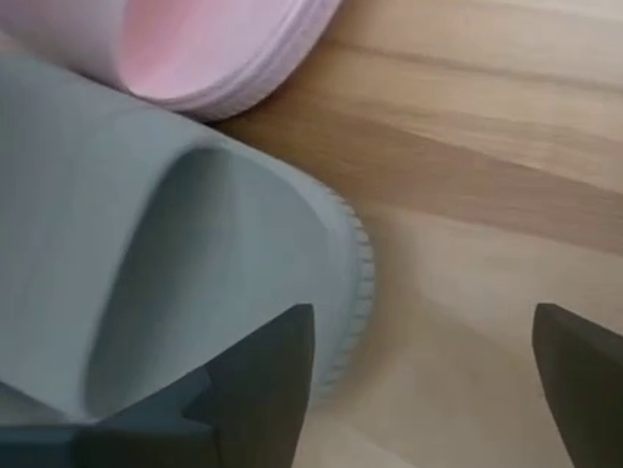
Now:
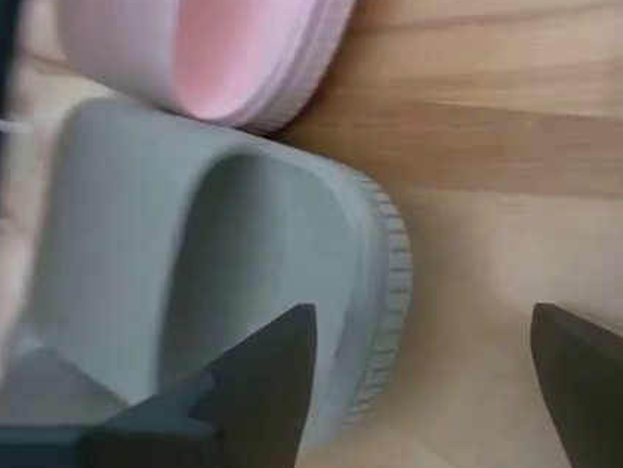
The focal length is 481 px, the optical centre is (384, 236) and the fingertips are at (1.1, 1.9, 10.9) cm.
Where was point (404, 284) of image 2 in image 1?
[369, 291]
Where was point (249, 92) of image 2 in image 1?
[207, 81]
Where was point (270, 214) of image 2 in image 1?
[226, 211]
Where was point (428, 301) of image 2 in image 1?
[380, 307]
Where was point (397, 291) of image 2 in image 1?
[363, 297]
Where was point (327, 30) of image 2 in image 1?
[302, 40]
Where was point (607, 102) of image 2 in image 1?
[546, 159]
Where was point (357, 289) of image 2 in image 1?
[330, 294]
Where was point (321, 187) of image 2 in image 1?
[292, 193]
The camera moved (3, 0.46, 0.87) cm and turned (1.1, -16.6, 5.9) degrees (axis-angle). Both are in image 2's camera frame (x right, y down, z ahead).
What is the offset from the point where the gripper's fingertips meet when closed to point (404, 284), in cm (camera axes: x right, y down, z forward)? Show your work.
Same point in image 1: (369, 291)
Lens distortion: small
With the camera's turn undone = (369, 291) rotated by (-1.1, 16.6, -5.9) degrees = (518, 296)
Parallax in x = 518 − 404 = 114 px
Pixels from centre = 518 − 384 = 134 px
Depth = (focal length × move right − pixels from centre × move ahead) ÷ parallax = (481 × 3 − 134 × 0.87) ÷ 114 = (1443 − 116.58) ÷ 114 = 1326.42 ÷ 114 = 11.6 cm
Right of the camera = (x − centre x) × depth ÷ focal length = (404 − 384) × 11.6 ÷ 481 = 0.5 cm
Down from the camera = (y − centre y) × depth ÷ focal length = (284 − 236) × 11.6 ÷ 481 = 1.2 cm
From the fingertips = (right, down, depth) − fingertips = (0.5, 1.2, 11.6) − (1.1, 1.9, 10.9) = (-0.6, -0.7, 0.7) cm
Between the fingers? maybe
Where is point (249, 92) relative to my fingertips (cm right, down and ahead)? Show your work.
Same point in image 1: (207, 81)
Lens distortion: small
With the camera's turn undone = (207, 81) rotated by (-1.1, 16.6, -5.9) degrees = (341, 111)
Parallax in x = 341 − 249 = 92 px
Pixels from centre = 341 − 384 = -43 px
Depth = (focal length × move right − pixels from centre × move ahead) ÷ parallax = (481 × 3 − (-43) × 0.87) ÷ 92 = (1443 − (-37.41)) ÷ 92 = 1480.41 ÷ 92 = 16.1 cm
Right of the camera = (x − centre x) × depth ÷ focal length = (249 − 384) × 16.1 ÷ 481 = -4.5 cm
Down from the camera = (y − centre y) × depth ÷ focal length = (92 − 236) × 16.1 ÷ 481 = -4.8 cm
From the fingertips = (right, down, depth) − fingertips = (-4.5, -4.8, 16.1) − (1.1, 1.9, 10.9) = (-5.6, -6.7, 5.2) cm
Between the fingers? no
